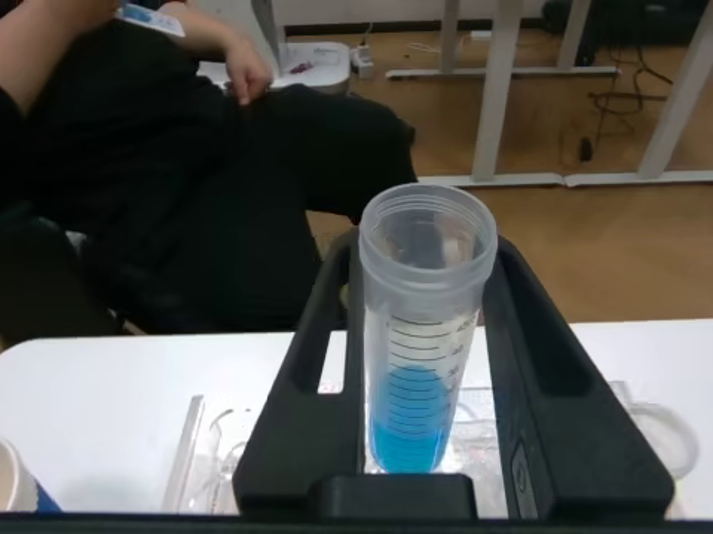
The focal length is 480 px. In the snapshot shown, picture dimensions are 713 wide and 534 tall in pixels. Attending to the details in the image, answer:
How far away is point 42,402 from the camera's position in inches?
13.65

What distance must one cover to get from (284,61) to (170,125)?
4.065ft

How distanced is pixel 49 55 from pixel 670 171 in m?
1.863

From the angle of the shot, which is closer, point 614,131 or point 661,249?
point 661,249

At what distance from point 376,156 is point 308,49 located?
1.178 metres

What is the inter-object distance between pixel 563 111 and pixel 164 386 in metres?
2.169

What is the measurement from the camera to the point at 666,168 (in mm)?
1738

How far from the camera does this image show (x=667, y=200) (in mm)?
1602

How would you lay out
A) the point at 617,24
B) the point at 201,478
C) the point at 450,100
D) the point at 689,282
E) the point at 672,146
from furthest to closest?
the point at 617,24 > the point at 450,100 > the point at 672,146 > the point at 689,282 > the point at 201,478

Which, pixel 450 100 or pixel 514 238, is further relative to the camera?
pixel 450 100

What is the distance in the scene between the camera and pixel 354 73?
8.029 ft

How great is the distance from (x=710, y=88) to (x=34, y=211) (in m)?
2.728

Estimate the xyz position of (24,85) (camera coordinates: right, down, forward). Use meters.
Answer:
(-0.412, -0.226, 0.610)

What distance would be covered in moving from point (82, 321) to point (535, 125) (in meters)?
1.889

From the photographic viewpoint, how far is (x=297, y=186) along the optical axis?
853 millimetres

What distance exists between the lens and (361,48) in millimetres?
2427

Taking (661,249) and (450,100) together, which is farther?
(450,100)

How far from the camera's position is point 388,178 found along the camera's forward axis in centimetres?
102.3

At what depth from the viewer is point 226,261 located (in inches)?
27.29

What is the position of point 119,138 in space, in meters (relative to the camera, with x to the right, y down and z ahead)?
(-0.325, -0.177, 0.670)

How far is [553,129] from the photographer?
77.79 inches

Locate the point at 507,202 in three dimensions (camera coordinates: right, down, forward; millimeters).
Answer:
(523, -224, 1639)

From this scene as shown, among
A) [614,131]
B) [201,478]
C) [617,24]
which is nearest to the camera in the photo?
[201,478]
